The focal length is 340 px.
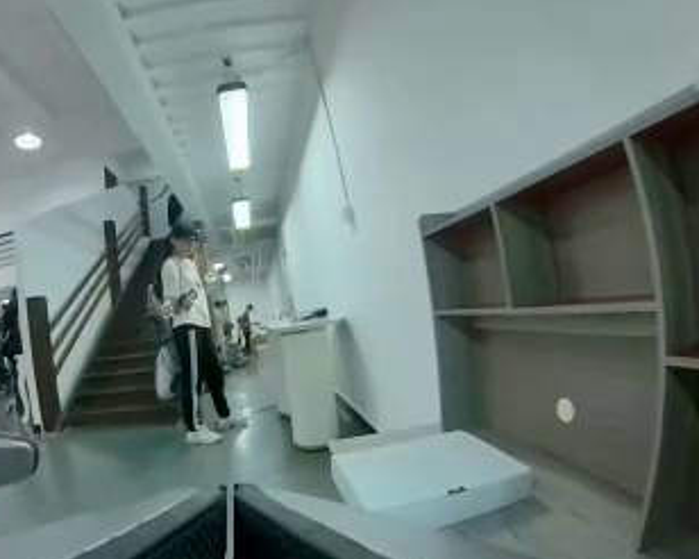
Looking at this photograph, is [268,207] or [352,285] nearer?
[352,285]

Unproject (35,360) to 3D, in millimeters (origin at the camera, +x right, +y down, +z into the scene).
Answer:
(-2655, 668, 2063)

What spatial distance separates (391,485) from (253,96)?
9.543ft

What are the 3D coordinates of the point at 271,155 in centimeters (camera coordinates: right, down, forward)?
(-80.5, -138.8, 368.8)

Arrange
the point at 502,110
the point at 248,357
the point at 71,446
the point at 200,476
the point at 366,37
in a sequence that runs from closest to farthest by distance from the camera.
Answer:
the point at 502,110 → the point at 366,37 → the point at 200,476 → the point at 71,446 → the point at 248,357

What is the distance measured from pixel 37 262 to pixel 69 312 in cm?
62.5

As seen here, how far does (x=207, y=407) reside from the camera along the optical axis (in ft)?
7.695

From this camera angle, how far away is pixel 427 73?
1.072 m

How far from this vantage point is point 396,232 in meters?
1.528

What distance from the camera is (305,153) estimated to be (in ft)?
9.891

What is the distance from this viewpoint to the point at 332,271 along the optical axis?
2693mm

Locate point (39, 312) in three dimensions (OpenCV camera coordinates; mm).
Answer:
(-2702, 240, 2202)

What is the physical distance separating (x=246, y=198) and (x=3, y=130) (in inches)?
118.04

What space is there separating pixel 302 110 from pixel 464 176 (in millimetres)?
2177

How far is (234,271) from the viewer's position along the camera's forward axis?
13.536 feet

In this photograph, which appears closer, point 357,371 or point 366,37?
point 366,37

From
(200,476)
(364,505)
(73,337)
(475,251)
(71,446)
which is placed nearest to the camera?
(364,505)

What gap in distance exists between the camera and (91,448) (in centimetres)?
184.3

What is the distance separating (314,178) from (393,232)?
59.56 inches

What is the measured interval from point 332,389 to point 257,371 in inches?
80.66

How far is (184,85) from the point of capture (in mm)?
2214

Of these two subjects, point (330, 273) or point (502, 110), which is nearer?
point (502, 110)

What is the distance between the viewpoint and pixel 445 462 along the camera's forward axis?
65.3 cm
